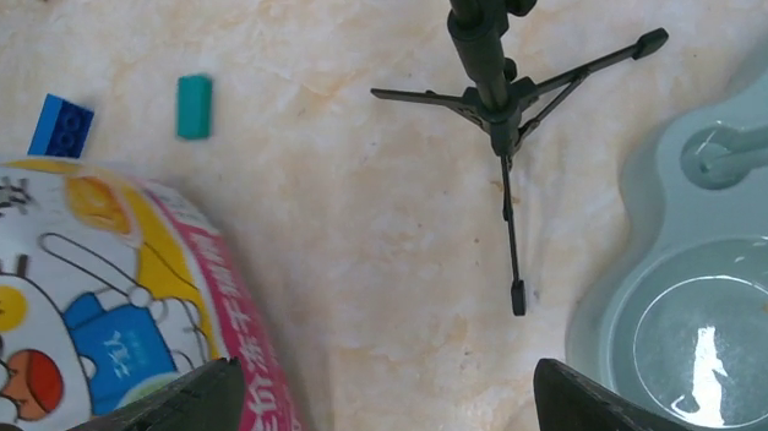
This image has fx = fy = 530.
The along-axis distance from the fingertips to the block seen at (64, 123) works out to 0.315 meters.
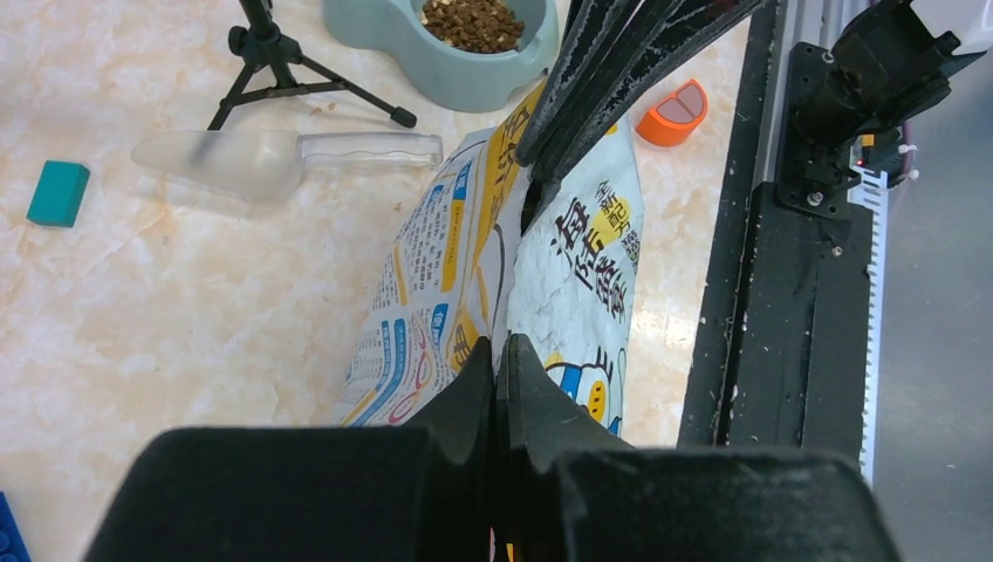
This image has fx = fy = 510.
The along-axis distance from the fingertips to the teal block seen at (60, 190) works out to 0.219 meters.
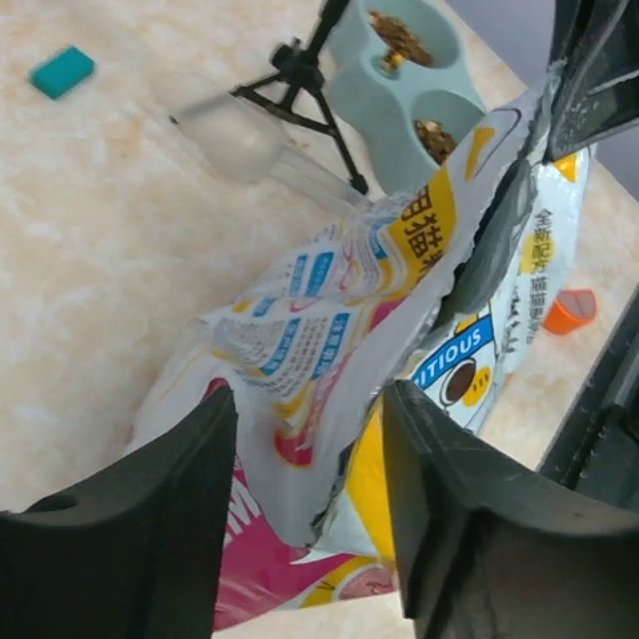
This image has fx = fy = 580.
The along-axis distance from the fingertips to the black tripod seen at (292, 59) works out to 0.410 meters.
